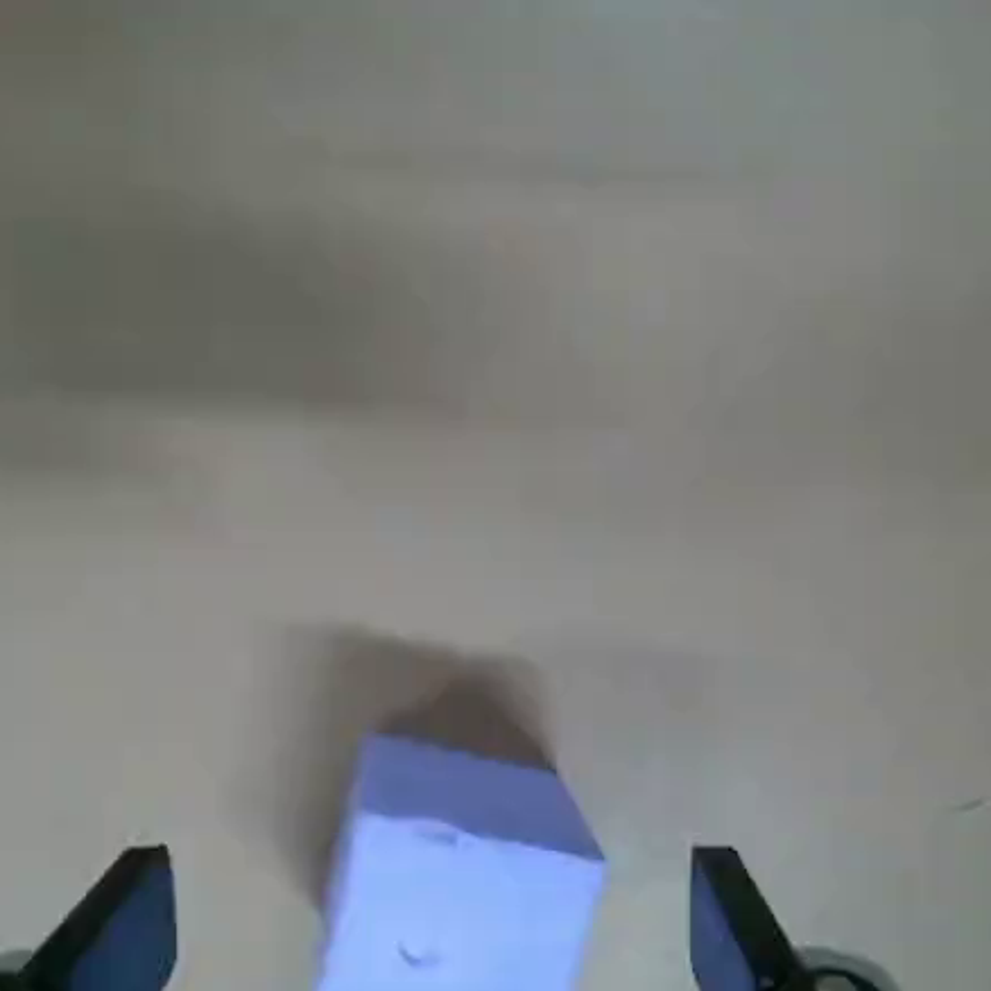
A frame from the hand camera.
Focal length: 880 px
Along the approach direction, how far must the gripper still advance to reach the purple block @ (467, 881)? Around 1.5 in.
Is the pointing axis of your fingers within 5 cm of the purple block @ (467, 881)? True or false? True.
